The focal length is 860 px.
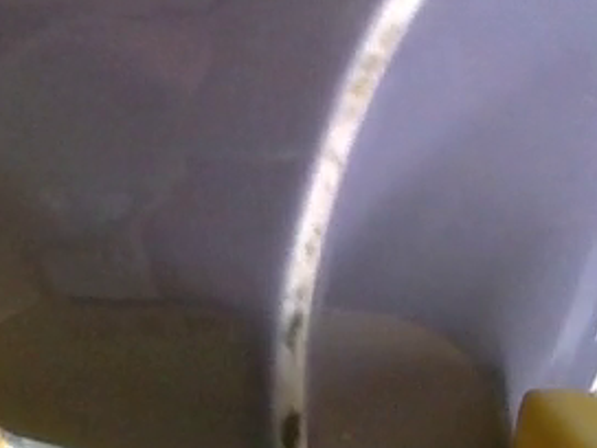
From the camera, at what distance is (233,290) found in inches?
2.47

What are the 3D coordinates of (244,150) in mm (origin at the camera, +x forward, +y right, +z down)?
(63, -4, -5)

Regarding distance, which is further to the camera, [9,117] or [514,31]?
[514,31]

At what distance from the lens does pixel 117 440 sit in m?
0.074

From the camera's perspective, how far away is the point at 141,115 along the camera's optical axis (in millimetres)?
67

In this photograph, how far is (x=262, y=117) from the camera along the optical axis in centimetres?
6.2

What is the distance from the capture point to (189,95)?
0.065m

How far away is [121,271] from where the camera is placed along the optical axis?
0.068 meters

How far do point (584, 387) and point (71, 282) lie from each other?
0.070m

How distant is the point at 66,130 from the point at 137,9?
0.012 metres

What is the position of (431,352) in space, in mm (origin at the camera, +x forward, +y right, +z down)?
(106, 16, 15)

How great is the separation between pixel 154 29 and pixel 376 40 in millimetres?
19

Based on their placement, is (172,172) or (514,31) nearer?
(172,172)

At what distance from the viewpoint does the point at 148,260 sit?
0.066 m

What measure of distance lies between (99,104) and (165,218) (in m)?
0.012

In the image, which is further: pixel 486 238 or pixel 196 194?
pixel 486 238

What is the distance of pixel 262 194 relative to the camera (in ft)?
0.202

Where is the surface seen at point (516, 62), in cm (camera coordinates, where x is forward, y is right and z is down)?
(9.8, 2.5, -1.8)

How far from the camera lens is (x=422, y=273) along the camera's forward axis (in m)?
0.107
